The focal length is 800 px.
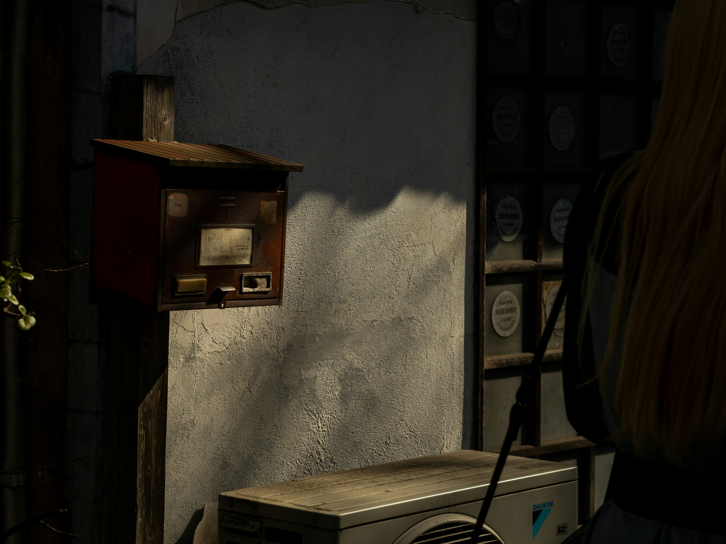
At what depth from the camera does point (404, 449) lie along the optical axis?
343cm

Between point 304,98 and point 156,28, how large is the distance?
0.63m

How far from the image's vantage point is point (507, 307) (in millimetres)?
3840

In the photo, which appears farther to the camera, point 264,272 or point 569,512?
point 569,512

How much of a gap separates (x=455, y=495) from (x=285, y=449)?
758mm

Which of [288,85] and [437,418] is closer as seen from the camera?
[288,85]

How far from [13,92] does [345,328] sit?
1485mm

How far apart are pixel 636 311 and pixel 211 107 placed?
1977mm

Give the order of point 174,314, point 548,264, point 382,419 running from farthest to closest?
point 548,264 > point 382,419 > point 174,314

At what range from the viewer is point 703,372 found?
1.09 meters

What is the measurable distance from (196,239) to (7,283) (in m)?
0.49

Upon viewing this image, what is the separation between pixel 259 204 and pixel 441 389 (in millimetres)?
1540

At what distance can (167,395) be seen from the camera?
8.86 feet

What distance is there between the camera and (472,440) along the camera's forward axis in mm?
3662

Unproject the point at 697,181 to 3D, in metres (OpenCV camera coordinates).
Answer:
(0.46, -0.12, 1.09)

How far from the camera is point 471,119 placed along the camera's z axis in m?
3.58

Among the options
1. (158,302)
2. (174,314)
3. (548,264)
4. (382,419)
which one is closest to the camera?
(158,302)

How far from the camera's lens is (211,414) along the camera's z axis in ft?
9.44

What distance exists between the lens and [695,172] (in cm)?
109

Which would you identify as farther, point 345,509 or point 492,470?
point 492,470

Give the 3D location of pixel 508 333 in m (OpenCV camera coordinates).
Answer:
(0.70, 0.29, 3.85)

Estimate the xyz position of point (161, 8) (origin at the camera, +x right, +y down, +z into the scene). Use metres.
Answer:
(-0.67, -0.87, 2.65)

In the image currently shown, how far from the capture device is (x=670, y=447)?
1.15 meters
